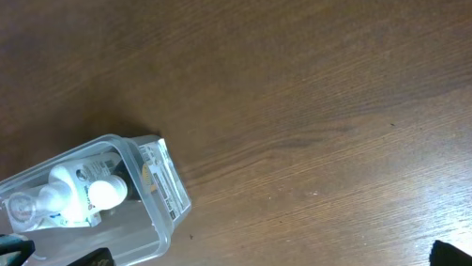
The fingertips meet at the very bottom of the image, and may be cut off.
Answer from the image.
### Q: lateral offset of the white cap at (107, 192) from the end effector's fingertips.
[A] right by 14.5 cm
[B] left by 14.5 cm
B

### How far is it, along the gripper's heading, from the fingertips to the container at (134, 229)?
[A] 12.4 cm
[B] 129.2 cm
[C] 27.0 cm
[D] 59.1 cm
C

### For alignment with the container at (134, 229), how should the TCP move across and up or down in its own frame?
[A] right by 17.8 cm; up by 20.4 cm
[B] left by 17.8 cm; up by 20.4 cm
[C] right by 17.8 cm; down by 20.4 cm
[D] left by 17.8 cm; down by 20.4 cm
D

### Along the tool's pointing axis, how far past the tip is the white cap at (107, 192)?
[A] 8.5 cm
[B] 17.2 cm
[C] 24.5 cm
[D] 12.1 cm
B

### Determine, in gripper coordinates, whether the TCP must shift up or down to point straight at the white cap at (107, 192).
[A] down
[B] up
A

